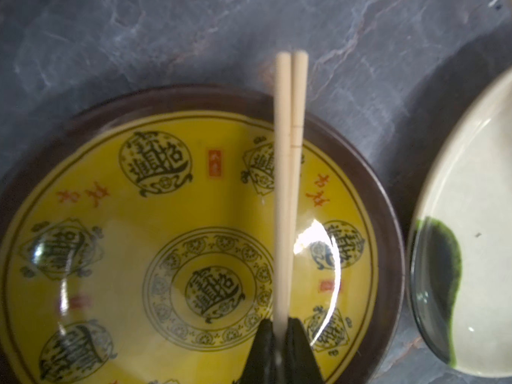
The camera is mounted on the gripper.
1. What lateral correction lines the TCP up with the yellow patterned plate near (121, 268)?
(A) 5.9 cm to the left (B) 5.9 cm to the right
(A) 5.9 cm to the left
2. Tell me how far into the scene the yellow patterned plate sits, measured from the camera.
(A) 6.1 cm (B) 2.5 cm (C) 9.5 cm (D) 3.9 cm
(C) 9.5 cm
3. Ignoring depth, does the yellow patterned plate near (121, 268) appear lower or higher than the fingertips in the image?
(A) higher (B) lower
(A) higher
